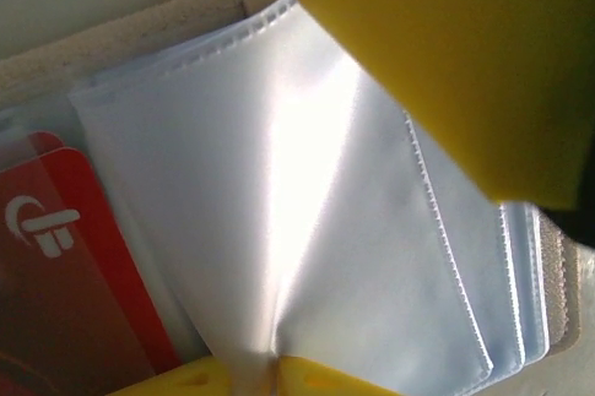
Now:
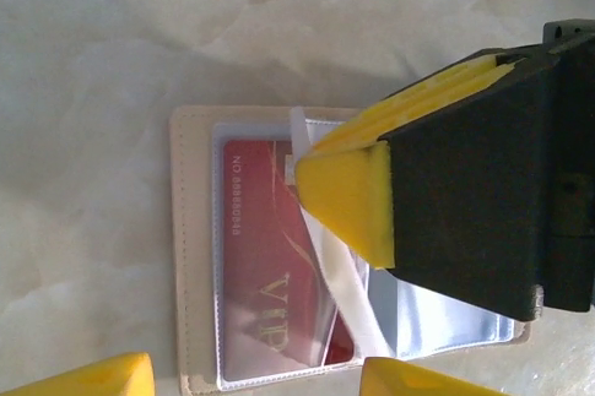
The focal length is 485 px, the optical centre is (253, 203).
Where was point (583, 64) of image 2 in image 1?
moved
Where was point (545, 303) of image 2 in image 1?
moved
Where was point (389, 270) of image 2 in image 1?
moved
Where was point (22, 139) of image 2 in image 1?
out of view
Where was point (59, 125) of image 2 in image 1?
out of view
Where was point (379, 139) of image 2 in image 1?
moved
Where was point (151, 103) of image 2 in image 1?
out of view
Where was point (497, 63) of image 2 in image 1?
moved
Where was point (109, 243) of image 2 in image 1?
out of view
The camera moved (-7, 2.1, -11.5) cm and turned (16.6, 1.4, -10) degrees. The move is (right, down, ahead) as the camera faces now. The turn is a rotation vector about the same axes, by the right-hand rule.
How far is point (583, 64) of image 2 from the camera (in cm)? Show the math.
Match in image 1: it moved, so can't triangulate
Depth ≈ 9.9 cm
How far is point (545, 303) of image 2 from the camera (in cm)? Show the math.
Match in image 1: it moved, so can't triangulate
Depth ≈ 11.7 cm
